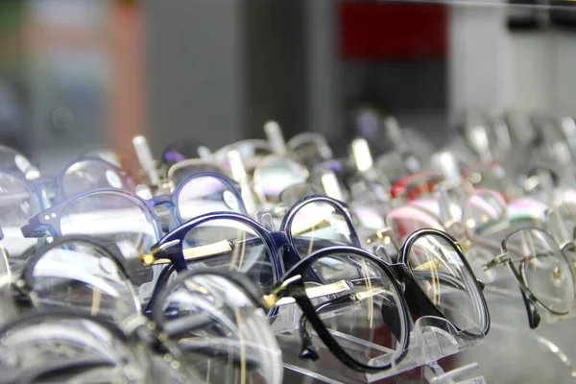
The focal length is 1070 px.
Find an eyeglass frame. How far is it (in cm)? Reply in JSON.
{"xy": [146, 204], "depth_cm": 57.5}
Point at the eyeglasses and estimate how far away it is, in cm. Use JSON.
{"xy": [135, 209], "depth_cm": 57.6}
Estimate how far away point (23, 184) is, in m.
0.607
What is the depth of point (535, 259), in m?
0.615
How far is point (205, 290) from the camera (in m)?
0.457
